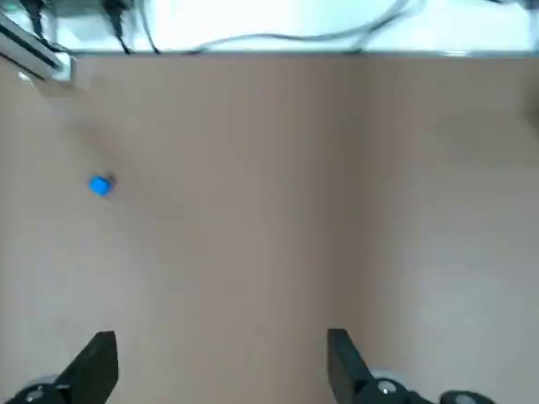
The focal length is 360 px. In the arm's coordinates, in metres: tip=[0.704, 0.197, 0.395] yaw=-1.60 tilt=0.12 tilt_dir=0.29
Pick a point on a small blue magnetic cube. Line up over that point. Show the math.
Small blue magnetic cube: at (101, 184)
Spot straight below the gripper: (250, 242)
Offset right in the picture ≈ -0.216 m
Offset up in the picture ≈ 0.089 m
Picture right, in the arm's axes = (cos(yaw), sin(yaw)) = (cos(-1.60), sin(-1.60)) = (-0.029, -1.000)
Picture up, in the arm's axes = (-sin(yaw), cos(yaw)) = (1.000, -0.029)
Move = offset right · picture right + offset up · picture up = -0.216 · (-0.029, -1.000) + 0.089 · (1.000, -0.029) = (0.095, 0.213) m
Target = tip + move = (0.704, 0.197) + (0.095, 0.213) = (0.799, 0.410) m
Distance to move = √(0.095² + 0.213²) = 0.233 m
Lined up to begin with (within 0.02 m)? 0.233 ≥ 0.02, so no
